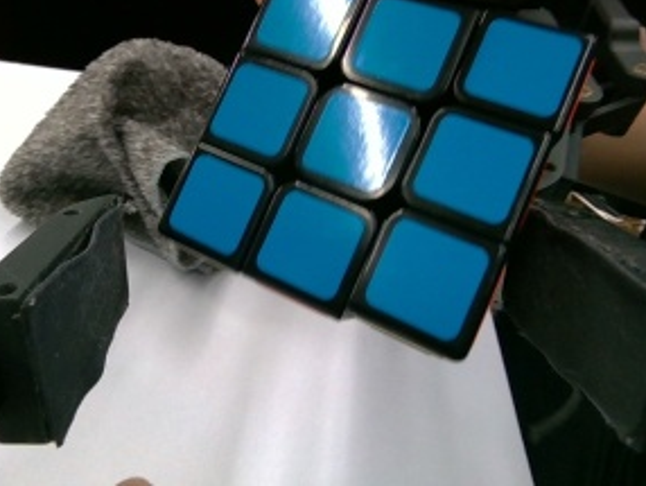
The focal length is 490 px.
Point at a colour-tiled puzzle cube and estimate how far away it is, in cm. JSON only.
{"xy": [355, 188], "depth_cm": 9.6}
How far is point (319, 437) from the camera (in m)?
0.207
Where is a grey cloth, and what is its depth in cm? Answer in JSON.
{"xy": [120, 127], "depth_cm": 27.0}
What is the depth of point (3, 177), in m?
0.293
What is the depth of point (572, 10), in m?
0.157
